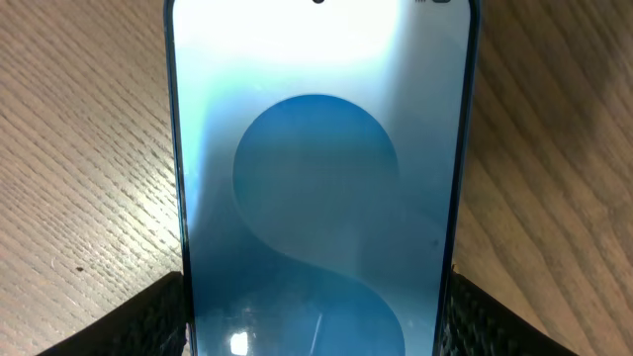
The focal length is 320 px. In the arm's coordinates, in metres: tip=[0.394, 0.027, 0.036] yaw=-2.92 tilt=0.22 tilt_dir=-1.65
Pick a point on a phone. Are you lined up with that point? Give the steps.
Phone: pixel (321, 84)
Where the gripper would land: (315, 291)
Error right in the image: about 0.001 m
Error up in the image: about 0.059 m
Image right, in the arm's axes = (cos(yaw), sin(yaw)) = (cos(-2.92), sin(-2.92)) = (-0.976, -0.220)
Image up, in the arm's axes = (-sin(yaw), cos(yaw)) = (0.220, -0.976)
Move = error right * image right + error up * image up = 0.001 * (-0.976, -0.220) + 0.059 * (0.220, -0.976) = (0.012, -0.058) m
Target = tip + move = (0.394, 0.027) + (0.012, -0.058) = (0.406, -0.031) m
Distance to move = sqrt(0.012^2 + (-0.058)^2) = 0.059 m
Lined up (within 0.02 m)? 0.059 >= 0.02, so no
